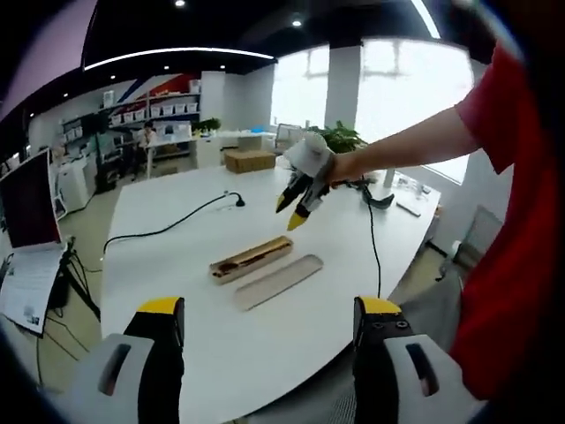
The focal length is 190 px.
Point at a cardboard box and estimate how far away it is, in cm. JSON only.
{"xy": [240, 162], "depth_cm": 106.7}
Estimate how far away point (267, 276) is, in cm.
42.9
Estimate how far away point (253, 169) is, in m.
1.141
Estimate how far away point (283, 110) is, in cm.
394.0
